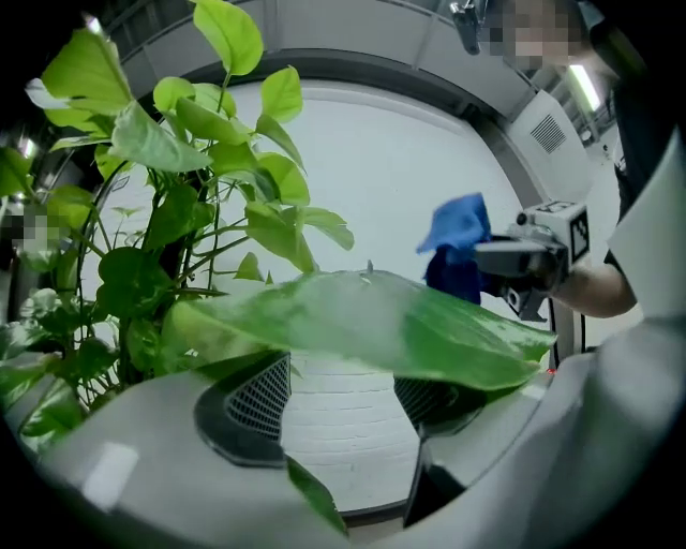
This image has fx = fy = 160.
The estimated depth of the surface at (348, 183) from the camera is 67.3 centimeters.
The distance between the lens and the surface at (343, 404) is 45.5 centimeters.
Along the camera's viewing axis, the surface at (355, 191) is 66.7 centimeters out.
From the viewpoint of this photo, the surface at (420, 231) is 66.0 centimeters away.
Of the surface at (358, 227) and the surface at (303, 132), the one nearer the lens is the surface at (358, 227).
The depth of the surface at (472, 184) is 83.8 centimeters.
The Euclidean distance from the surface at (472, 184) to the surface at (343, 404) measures 141.0 centimeters.
